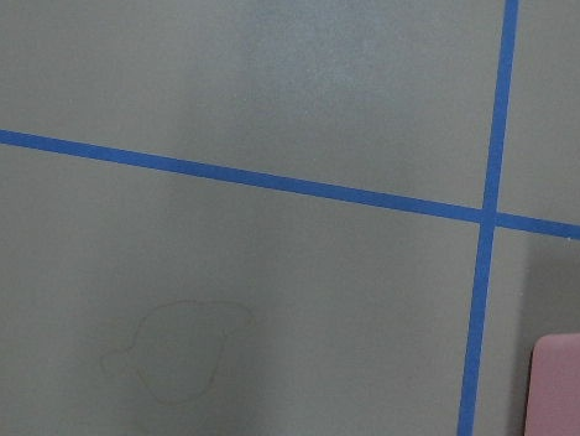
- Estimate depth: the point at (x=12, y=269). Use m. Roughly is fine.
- 0.40 metres
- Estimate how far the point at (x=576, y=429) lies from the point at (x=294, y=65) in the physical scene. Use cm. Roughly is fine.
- 29 centimetres
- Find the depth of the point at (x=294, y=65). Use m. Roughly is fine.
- 0.43 metres
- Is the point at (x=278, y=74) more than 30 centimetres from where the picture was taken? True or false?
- true
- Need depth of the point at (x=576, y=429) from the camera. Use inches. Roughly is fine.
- 13 inches
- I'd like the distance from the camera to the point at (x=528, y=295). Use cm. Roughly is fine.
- 41 centimetres
